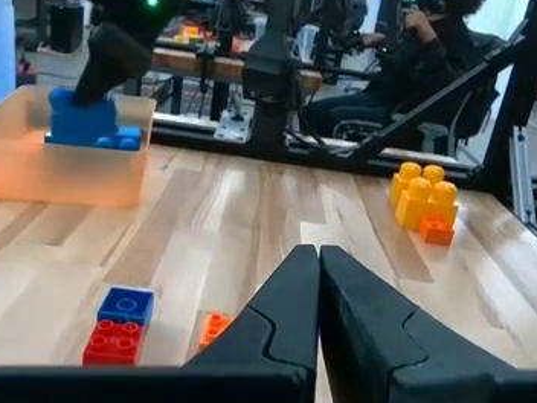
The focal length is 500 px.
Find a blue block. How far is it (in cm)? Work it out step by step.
Pixel: (128, 303)
Edges: (103, 303), (152, 308)
Apparent span = √((152 − 103)² + (308 − 303)²) = 49 px
Actual span ≈ 3.4 cm
Depth = focal length × actual span / apparent span = 500 × 3.4 / 49 = 34.7 cm
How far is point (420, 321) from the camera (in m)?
0.070
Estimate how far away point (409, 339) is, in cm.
6.5
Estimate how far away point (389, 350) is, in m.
0.063
